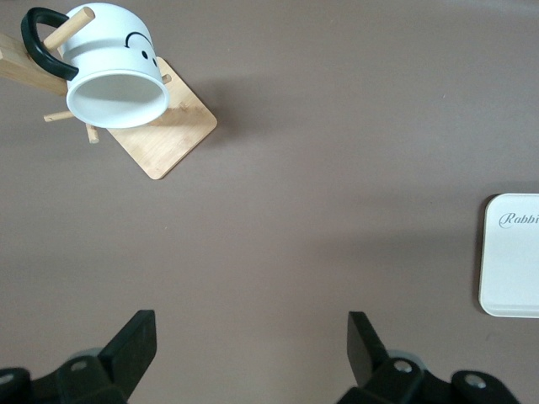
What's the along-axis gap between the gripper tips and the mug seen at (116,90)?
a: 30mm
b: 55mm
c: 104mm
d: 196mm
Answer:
d
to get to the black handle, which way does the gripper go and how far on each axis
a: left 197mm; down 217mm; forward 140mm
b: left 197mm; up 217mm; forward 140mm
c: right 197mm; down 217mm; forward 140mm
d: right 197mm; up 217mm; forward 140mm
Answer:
b
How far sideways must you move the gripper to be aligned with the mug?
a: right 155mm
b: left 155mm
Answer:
b
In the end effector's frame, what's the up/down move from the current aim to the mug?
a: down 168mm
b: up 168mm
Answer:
b
